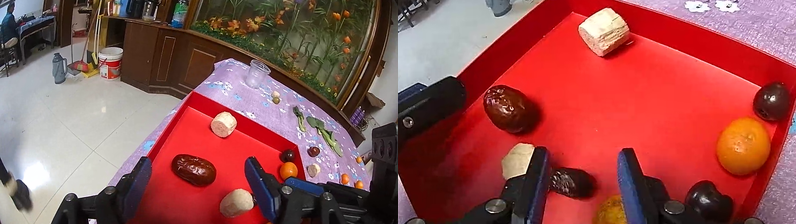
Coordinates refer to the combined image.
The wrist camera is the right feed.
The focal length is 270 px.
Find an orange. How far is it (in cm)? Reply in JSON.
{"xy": [610, 223], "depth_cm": 12.2}
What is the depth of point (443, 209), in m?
0.17
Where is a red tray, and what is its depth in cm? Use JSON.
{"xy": [673, 23], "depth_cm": 19.7}
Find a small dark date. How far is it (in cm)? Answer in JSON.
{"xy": [572, 182], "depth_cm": 15.2}
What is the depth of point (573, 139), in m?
0.19
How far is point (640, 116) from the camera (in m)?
0.19
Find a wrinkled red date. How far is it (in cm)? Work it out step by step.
Pixel: (510, 108)
Opposite edges: (498, 128), (522, 92)
Size in pixels = √((522 − 498)² + (128 − 92)²) = 43 px
Actual size ≈ 3.3 cm
Distance from the camera = focal length × actual size ÷ size in pixels = 270 × 3.3 ÷ 43 = 20.7 cm
